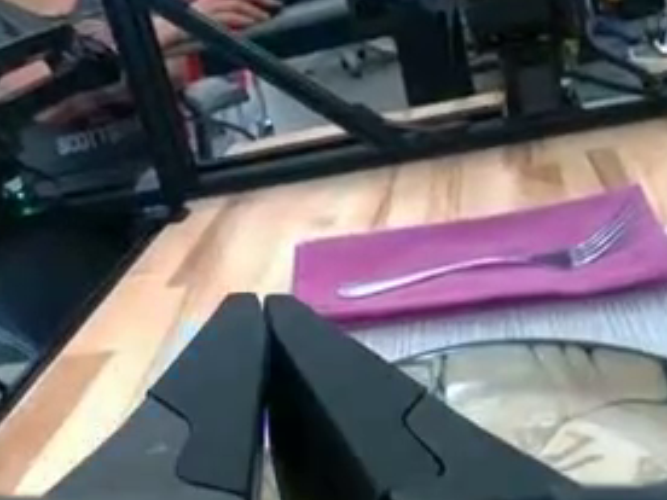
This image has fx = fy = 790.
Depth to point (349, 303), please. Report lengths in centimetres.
The depth of point (349, 303) is 49.8 cm.
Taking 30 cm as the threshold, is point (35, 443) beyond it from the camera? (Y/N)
Y
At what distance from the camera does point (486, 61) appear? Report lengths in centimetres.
Point (486, 61) sits 73.5 cm from the camera.
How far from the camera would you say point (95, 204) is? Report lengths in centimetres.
The estimated depth of point (95, 204) from the camera is 81.8 cm.
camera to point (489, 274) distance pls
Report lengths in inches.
The distance from the camera to point (489, 274) is 19.7 in.
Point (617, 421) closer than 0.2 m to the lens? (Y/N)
N
